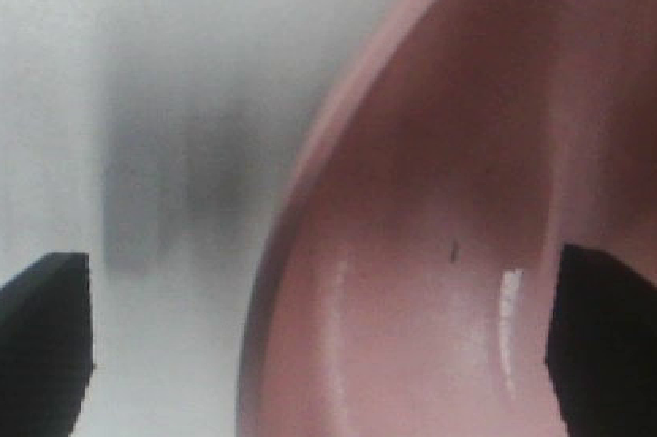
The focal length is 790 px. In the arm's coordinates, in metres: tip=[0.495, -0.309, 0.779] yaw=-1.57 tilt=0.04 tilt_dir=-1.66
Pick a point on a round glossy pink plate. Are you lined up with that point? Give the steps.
Round glossy pink plate: at (577, 78)
Going straight down, the gripper lands at: (317, 262)
Offset right in the image ≈ 0.041 m
Offset up in the image ≈ 0.032 m
Image right, in the arm's axes = (cos(yaw), sin(yaw)) = (cos(-1.57), sin(-1.57)) = (0.001, -1.000)
Image up, in the arm's axes = (-sin(yaw), cos(yaw)) = (1.000, 0.001)
Move = offset right × image right + offset up × image up = 0.041 × (0.001, -1.000) + 0.032 × (1.000, 0.001) = (0.032, -0.041) m
New position = tip + move = (0.495, -0.309) + (0.032, -0.041) = (0.527, -0.350) m
Distance to move = √(0.032² + (-0.041)²) = 0.052 m
Lined up (within 0.02 m)? 0.052 ≥ 0.02, so no
